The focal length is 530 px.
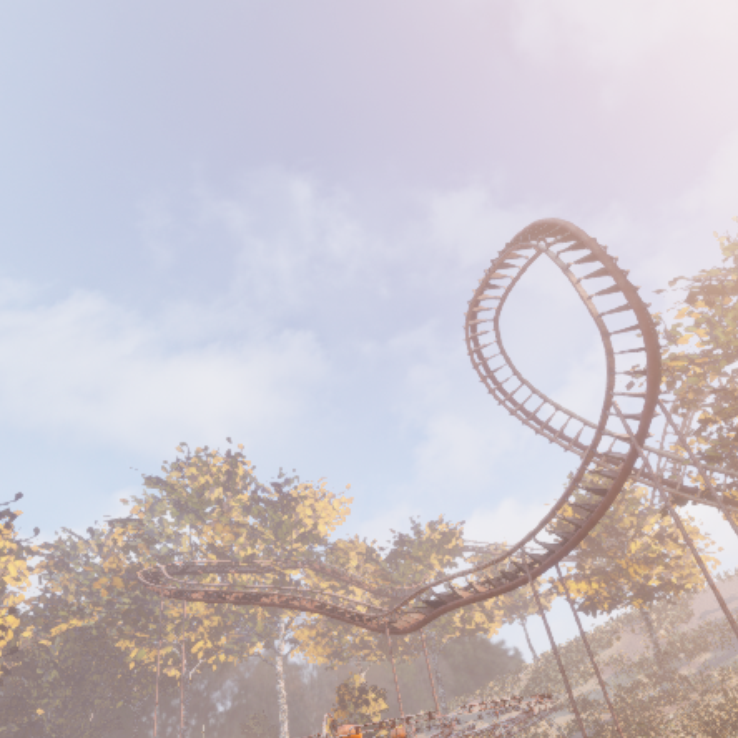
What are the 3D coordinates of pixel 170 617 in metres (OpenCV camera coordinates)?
(-23.55, 29.09, 63.14)

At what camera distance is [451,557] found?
207 ft

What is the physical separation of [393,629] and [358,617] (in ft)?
11.3

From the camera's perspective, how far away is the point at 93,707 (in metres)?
60.9

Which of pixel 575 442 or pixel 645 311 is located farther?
pixel 575 442

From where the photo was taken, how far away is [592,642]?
64.3 m

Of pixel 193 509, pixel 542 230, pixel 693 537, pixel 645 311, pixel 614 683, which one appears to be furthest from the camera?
pixel 193 509

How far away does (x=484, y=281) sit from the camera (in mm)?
28609

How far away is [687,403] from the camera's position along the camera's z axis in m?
29.7

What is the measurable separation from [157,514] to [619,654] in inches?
2258

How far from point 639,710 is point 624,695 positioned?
7.26 m

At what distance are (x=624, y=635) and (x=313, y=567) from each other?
1425 inches

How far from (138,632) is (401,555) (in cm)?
3860

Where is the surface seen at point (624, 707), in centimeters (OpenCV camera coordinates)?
(1807, 2400, 3964)

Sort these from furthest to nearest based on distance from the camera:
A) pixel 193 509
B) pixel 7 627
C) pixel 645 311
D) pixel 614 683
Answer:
pixel 193 509
pixel 7 627
pixel 614 683
pixel 645 311

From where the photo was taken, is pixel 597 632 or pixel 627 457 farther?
pixel 597 632

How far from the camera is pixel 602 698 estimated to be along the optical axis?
4503cm

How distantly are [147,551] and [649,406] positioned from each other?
71.4 meters

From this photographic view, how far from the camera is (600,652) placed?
60.9 metres

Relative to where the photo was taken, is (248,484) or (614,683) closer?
(614,683)

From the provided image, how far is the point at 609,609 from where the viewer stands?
1532 inches

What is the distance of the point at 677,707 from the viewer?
36.4m

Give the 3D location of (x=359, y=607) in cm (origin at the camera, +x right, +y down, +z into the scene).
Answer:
(-138, 3040, 6955)
